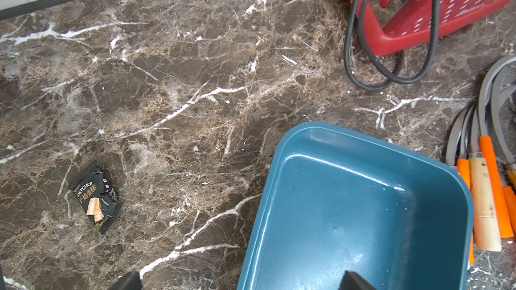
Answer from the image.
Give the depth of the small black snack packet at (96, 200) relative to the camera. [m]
0.264

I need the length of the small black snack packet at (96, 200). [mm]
78

